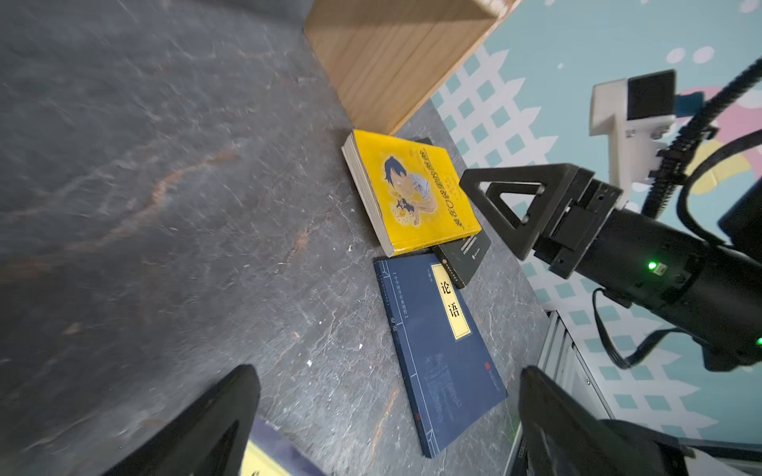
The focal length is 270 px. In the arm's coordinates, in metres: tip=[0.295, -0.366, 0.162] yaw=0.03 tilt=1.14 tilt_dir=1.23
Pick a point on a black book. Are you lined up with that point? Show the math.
Black book: pixel (466, 256)
Going straight down, the gripper lands at: (255, 395)
Gap right in the picture ~ 0.253 m
Gap up in the picture ~ 0.170 m
Picture right, in the arm's axes = (cos(yaw), sin(yaw)) = (cos(0.03), sin(0.03)) = (1.000, 0.030)
Picture up, in the arm's axes = (-sin(yaw), cos(yaw)) = (-0.030, 1.000)
Move = gap right * picture right + gap up * picture up = 0.253 * (1.000, 0.030) + 0.170 * (-0.030, 1.000) = (0.248, 0.178) m
Target = tip + move = (0.295, -0.366) + (0.248, 0.178) = (0.543, -0.188) m
Distance to move = sqrt(0.248**2 + 0.178**2) = 0.305 m
Lined up (within 0.02 m)? 0.305 >= 0.02, so no
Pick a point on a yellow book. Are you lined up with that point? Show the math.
Yellow book: pixel (411, 194)
Going straight down, the gripper lands at: (255, 395)
Gap right in the picture ~ 0.132 m
Gap up in the picture ~ 0.212 m
Picture right, in the arm's axes = (cos(yaw), sin(yaw)) = (cos(0.03), sin(0.03)) = (1.000, 0.030)
Picture up, in the arm's axes = (-sin(yaw), cos(yaw)) = (-0.030, 1.000)
Move = gap right * picture right + gap up * picture up = 0.132 * (1.000, 0.030) + 0.212 * (-0.030, 1.000) = (0.126, 0.216) m
Target = tip + move = (0.295, -0.366) + (0.126, 0.216) = (0.421, -0.150) m
Distance to move = sqrt(0.126**2 + 0.216**2) = 0.250 m
Lined up (within 0.02 m)? 0.250 >= 0.02, so no
